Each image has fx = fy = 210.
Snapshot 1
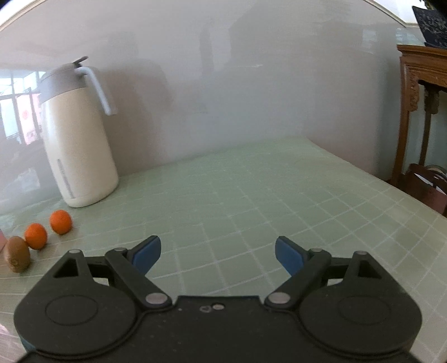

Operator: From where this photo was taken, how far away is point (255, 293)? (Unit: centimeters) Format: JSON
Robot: {"answer_cm": 16.1}
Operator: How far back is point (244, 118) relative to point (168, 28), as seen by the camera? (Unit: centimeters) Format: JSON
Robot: {"answer_cm": 13.3}
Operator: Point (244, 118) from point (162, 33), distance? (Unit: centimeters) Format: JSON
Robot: {"answer_cm": 28.2}
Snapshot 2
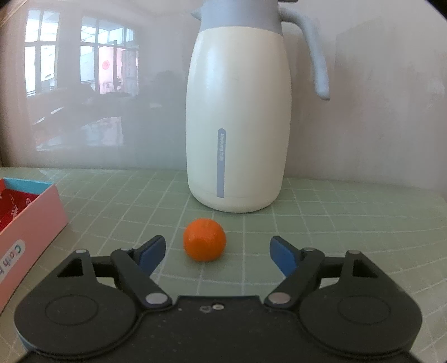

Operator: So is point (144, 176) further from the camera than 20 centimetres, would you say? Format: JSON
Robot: {"answer": true}
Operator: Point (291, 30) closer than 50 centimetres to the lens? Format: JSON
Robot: {"answer": true}
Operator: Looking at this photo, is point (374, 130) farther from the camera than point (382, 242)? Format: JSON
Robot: {"answer": true}
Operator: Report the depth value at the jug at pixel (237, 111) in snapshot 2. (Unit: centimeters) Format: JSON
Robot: {"answer_cm": 19.8}
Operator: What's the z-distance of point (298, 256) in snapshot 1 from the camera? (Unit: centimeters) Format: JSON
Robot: {"answer_cm": 9.6}
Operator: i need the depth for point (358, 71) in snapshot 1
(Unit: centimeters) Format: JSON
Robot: {"answer_cm": 49.0}
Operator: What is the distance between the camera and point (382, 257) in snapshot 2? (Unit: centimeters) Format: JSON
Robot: {"answer_cm": 17.5}
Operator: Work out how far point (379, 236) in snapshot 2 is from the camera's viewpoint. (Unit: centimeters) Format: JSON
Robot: {"answer_cm": 20.6}
